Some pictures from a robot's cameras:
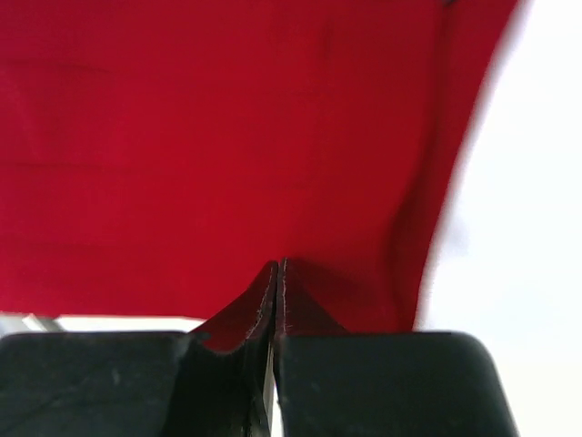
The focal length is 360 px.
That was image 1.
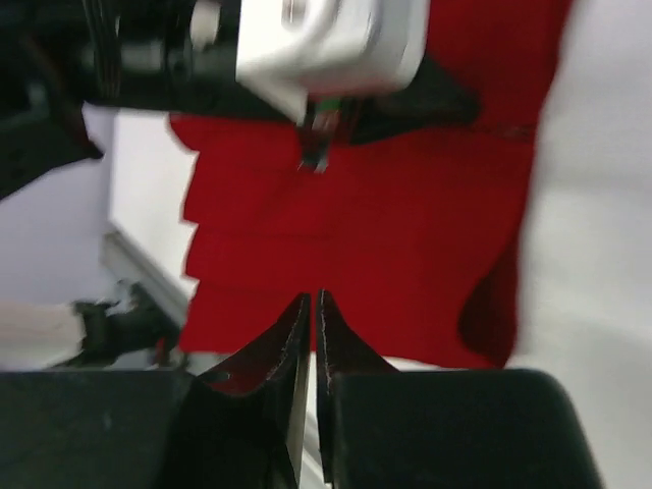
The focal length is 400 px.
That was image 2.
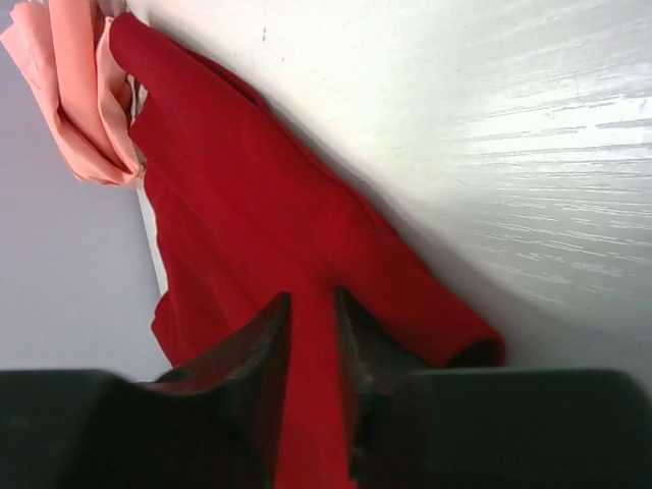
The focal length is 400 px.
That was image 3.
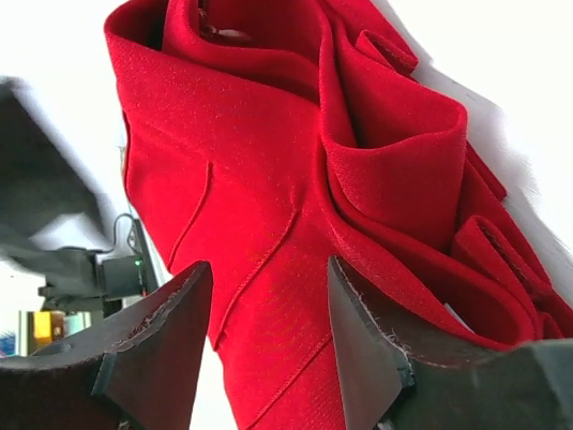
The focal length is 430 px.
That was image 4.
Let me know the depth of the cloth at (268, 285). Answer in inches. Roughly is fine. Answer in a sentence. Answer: The camera's distance to the cloth at (268, 285) comes out to 7 inches.
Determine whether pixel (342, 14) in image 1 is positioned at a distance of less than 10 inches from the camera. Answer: yes
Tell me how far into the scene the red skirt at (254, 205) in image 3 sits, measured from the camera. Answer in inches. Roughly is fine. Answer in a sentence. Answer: Looking through the camera, the red skirt at (254, 205) in image 3 is about 8 inches away.
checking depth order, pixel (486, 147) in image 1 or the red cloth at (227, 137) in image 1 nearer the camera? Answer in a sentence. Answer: In the comparison between pixel (486, 147) in image 1 and the red cloth at (227, 137) in image 1, the closer to the camera is pixel (486, 147) in image 1.
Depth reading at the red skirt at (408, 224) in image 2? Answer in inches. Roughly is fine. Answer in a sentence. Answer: Along the camera's viewing axis, the red skirt at (408, 224) in image 2 is 11 inches out.
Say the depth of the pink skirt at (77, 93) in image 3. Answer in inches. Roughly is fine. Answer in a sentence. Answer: The pink skirt at (77, 93) in image 3 appears at a camera distance of 21 inches.
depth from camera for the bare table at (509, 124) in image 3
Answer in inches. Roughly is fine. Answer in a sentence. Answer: Along the camera's viewing axis, the bare table at (509, 124) in image 3 is 3 inches out.
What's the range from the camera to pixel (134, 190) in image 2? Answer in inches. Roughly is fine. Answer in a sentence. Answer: The depth of pixel (134, 190) in image 2 is 28 inches.
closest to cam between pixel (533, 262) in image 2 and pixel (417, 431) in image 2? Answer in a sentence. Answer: Comparing pixel (533, 262) in image 2 with pixel (417, 431) in image 2, the nearer to the camera is pixel (417, 431) in image 2.
